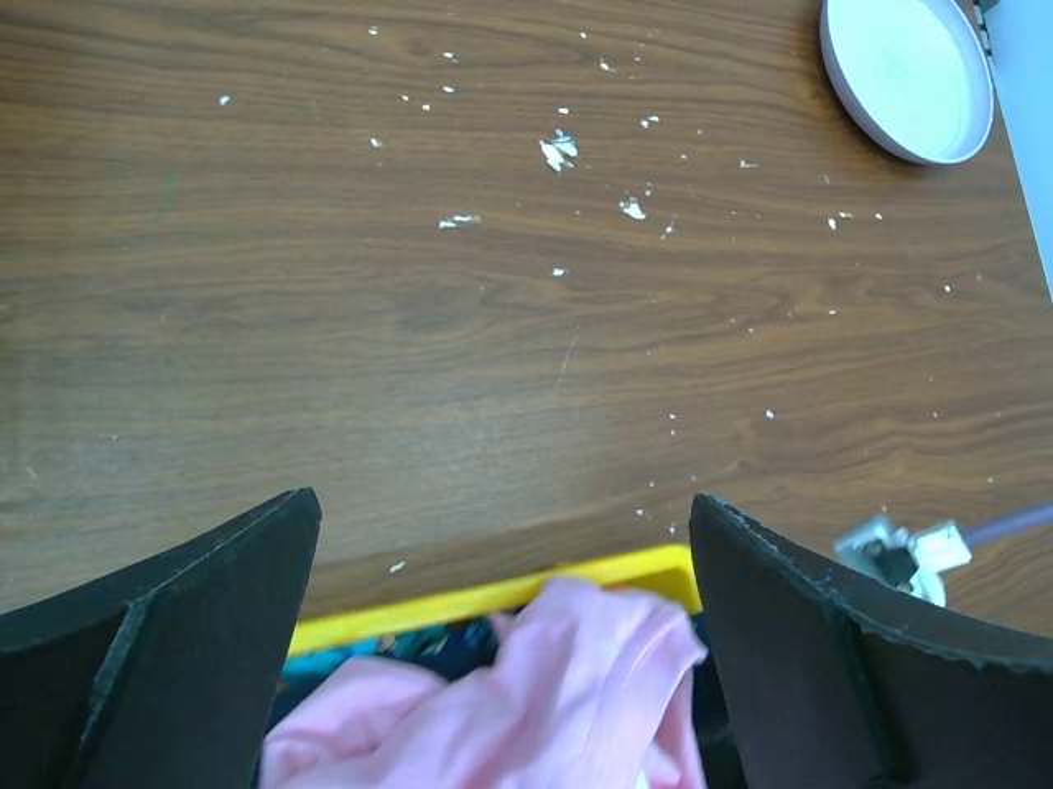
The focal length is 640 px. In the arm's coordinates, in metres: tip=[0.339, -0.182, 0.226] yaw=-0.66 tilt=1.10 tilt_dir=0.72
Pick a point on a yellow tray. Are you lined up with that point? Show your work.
Yellow tray: pixel (663, 571)
Spot straight below the gripper: (377, 528)
Error right in the picture ≈ 0.145 m
Error up in the picture ≈ -0.023 m
Picture right, in the arm's axes = (cos(yaw), sin(yaw)) = (cos(-0.66), sin(-0.66)) = (0.790, -0.613)
Picture up, in the arm's axes = (-sin(yaw), cos(yaw)) = (0.613, 0.790)
Move = error right · picture right + error up · picture up = 0.145 · (0.790, -0.613) + (-0.023) · (0.613, 0.790) = (0.100, -0.107) m
Target = tip + move = (0.339, -0.182) + (0.100, -0.107) = (0.439, -0.289) m
Distance to move = √(0.100² + (-0.107)²) = 0.146 m
Lined up (within 0.02 m)? 0.146 ≥ 0.02, so no
